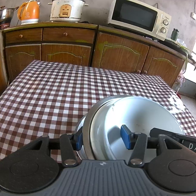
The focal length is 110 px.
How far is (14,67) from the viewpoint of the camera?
0.737m

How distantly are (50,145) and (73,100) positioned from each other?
29.8 cm

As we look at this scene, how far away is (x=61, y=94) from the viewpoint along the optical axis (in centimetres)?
39.3

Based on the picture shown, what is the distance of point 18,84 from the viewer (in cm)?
37.8

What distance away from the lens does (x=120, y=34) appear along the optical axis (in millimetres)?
644

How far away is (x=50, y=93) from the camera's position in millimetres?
387

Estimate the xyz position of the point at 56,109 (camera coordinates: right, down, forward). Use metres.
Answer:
(-0.132, 0.036, 0.332)

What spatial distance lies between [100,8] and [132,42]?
0.614 metres

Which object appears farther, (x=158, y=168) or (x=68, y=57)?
(x=68, y=57)

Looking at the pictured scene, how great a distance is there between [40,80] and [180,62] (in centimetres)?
102.4

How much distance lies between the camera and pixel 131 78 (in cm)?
61.8

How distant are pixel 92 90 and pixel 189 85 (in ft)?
6.968

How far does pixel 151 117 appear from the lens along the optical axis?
161mm

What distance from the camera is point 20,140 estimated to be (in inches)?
8.63

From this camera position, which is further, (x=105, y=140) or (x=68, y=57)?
(x=68, y=57)

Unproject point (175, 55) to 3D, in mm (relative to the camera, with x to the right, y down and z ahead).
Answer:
(623, -352, 699)

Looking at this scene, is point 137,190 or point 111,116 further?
point 111,116
